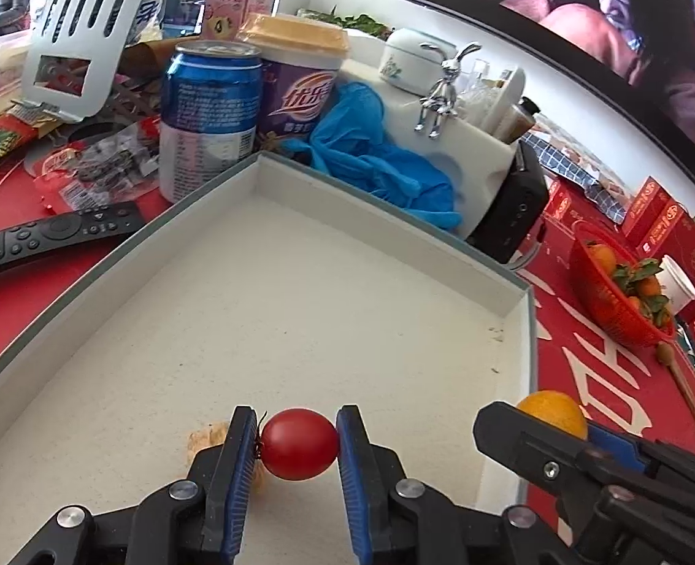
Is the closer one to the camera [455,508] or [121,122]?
[455,508]

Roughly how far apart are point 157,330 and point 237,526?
0.119 m

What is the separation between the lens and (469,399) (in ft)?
0.646

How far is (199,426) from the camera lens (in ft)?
0.448

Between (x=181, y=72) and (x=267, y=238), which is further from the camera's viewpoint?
(x=267, y=238)

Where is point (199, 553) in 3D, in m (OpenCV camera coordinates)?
(-0.027, 0.053, 0.055)

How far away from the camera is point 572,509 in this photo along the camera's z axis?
0.067 m

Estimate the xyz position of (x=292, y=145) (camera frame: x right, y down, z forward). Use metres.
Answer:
(-0.035, -0.095, 0.248)

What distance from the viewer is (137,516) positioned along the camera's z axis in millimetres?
57

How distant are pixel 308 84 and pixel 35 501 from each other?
27.8cm

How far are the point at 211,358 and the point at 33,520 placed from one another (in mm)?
109

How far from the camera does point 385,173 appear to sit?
0.846ft

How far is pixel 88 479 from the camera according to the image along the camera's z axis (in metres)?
0.103

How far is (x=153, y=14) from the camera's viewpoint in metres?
0.274

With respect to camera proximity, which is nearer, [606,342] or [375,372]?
[375,372]

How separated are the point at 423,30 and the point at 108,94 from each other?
183.3cm

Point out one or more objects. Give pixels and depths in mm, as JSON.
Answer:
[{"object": "remote", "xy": [29, 251], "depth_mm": 153}, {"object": "shallow grey tray", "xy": [206, 200], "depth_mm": 202}, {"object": "red cherry tomato", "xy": [300, 443], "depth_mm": 101}, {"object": "orange", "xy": [552, 411], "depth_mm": 114}, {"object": "purple cup", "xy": [300, 88], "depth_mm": 233}, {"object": "blue can", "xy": [209, 119], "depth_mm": 196}]

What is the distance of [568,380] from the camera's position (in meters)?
0.245
